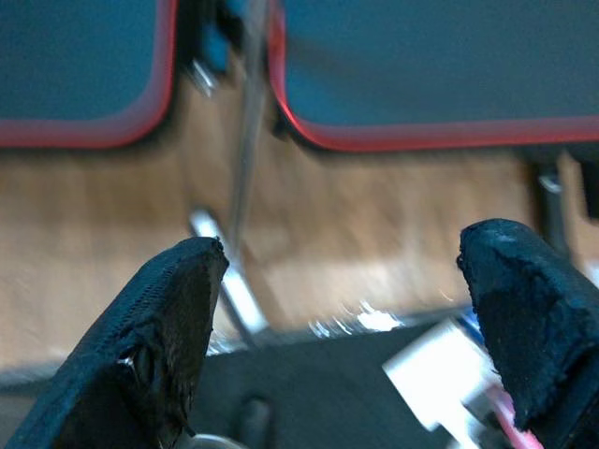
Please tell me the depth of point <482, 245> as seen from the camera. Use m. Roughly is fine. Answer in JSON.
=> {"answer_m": 0.09}
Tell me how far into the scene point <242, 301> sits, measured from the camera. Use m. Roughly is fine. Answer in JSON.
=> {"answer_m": 0.65}
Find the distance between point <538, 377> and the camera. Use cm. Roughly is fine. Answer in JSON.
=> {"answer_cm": 7}
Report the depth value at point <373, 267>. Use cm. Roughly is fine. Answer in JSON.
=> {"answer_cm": 68}
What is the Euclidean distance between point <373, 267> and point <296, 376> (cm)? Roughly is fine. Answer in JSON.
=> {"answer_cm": 23}
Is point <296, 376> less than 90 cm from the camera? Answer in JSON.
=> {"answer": true}
